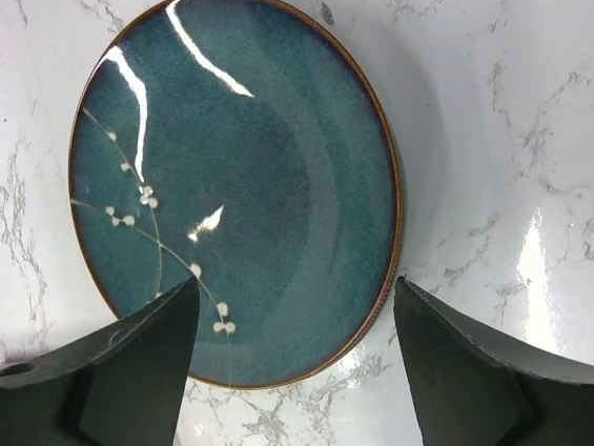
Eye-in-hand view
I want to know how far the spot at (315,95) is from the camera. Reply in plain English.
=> I'd say 20.0 centimeters.
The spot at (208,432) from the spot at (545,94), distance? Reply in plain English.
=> About 30.2 centimeters apart.
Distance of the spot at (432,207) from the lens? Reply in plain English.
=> It's about 21.1 centimeters away.
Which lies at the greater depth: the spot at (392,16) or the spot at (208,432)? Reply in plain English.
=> Probably the spot at (208,432).
